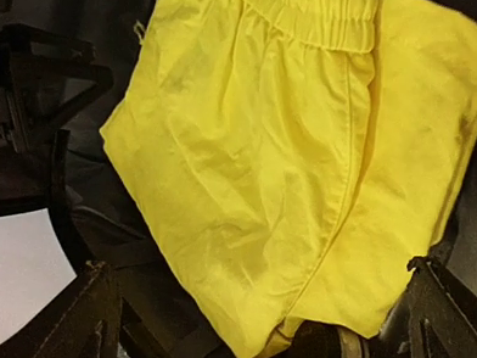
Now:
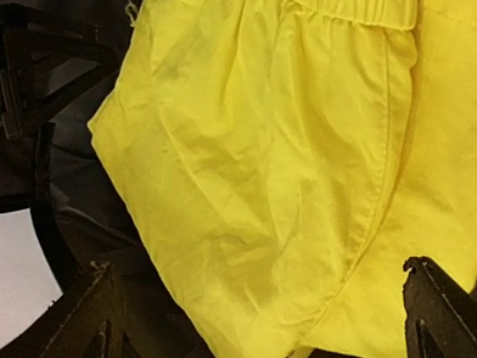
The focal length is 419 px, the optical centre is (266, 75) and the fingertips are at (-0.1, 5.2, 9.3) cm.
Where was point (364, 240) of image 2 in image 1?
[336, 221]
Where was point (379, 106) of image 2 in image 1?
[342, 114]
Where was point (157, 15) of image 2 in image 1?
[162, 34]
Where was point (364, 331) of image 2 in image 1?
[338, 299]
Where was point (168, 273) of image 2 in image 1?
[175, 260]
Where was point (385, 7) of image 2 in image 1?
[346, 36]
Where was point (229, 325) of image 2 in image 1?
[228, 301]
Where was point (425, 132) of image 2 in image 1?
[383, 133]
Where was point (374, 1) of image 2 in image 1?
[337, 31]
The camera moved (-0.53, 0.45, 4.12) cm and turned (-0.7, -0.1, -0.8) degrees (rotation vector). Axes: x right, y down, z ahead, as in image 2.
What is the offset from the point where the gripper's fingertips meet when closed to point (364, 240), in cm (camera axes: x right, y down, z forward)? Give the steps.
Same point in image 1: (336, 221)
Lens distortion: significant, but it mostly cancels in the depth
Corrected for the turn = (336, 221) rotated by (0.7, 0.1, 0.8) degrees = (334, 216)
Shift in x = 334 − 364 = -30 px
Pixels from centre = 334 − 266 = 68 px
Depth = (focal length × move right − pixels from centre × move ahead) / shift = (419 × (-0.53) − 68 × 4.12) / (-30) = (-222.07 − 280.16) / (-30) = -502.23 / (-30) = 16.7 cm
Right of the camera ≈ 4.2 cm
Down from the camera ≈ 7.1 cm
Offset = (right, down, depth) − fingertips = (4.2, 7.1, 16.7) − (-0.1, 5.2, 9.3) = (4.3, 1.9, 7.4) cm
Would closing now pinch that exact spot? no
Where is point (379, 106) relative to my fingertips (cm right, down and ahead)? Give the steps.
Same point in image 1: (342, 114)
Lens distortion: small
Corrected for the turn = (342, 114) rotated by (0.7, 0.1, 0.8) degrees = (342, 110)
Shift in x = 342 − 379 = -37 px
Pixels from centre = 342 − 266 = 76 px
Depth = (focal length × move right − pixels from centre × move ahead) / shift = (419 × (-0.53) − 76 × 4.12) / (-37) = (-222.07 − 313.12) / (-37) = -535.19 / (-37) = 14.5 cm
Right of the camera = (x − centre x) × depth / focal length = (379 − 266) × 14.5 / 419 = 3.9 cm
Down from the camera = (y − centre y) × depth / focal length = (106 − 75) × 14.5 / 419 = 1.1 cm
Offset = (right, down, depth) − fingertips = (3.9, 1.1, 14.5) − (-0.1, 5.2, 9.3) = (4.0, -4.1, 5.2) cm
Would closing now pinch that exact spot? no
